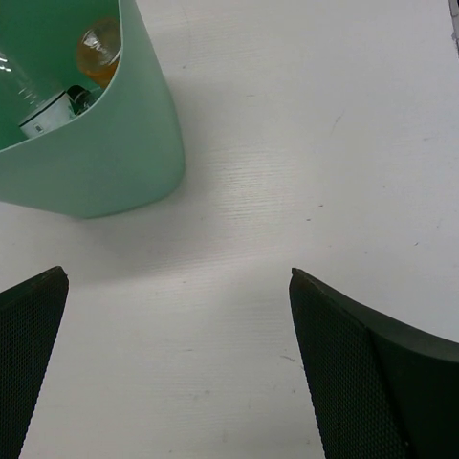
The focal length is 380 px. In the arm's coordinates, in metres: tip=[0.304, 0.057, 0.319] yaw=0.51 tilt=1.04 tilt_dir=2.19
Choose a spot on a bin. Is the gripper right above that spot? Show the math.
Bin: pixel (77, 163)
Spot straight below the gripper: (234, 285)
Error right in the picture ≈ -0.101 m
Error up in the picture ≈ 0.088 m
Picture right, in the arm's axes = (cos(yaw), sin(yaw)) = (cos(0.51), sin(0.51)) = (0.873, 0.488)
Picture up, in the arm's axes = (-sin(yaw), cos(yaw)) = (-0.488, 0.873)
Move = error right × picture right + error up × picture up = -0.101 × (0.873, 0.488) + 0.088 × (-0.488, 0.873) = (-0.131, 0.028) m
Target = tip + move = (0.304, 0.057) + (-0.131, 0.028) = (0.173, 0.085) m
Length of the move = √((-0.131)² + 0.028²) = 0.134 m
Lined up (within 0.02 m)? 0.134 ≥ 0.02, so no
